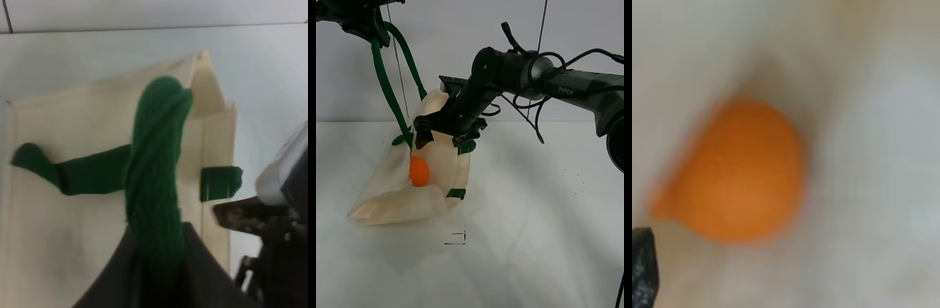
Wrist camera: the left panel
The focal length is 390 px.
The estimated depth of the surface at 219,63 from the camera is 48.5 centimeters.
The distance of the surface at 99,264 from the bag @ 69,225 is about 5.1 centimeters.
Between the surface at 81,201 and the surface at 4,264, the distance is 9.4 centimeters.
From the lens, the bag @ 69,225 is about 40.0 centimeters away.
The surface at 99,264 lies at roughly 40.0 centimeters from the camera.
By my estimate, the surface at 58,19 is 42.8 centimeters from the camera.
The picture puts the surface at 81,201 at a depth of 40.6 centimeters.
The surface at 24,292 sits 38.1 centimeters from the camera.
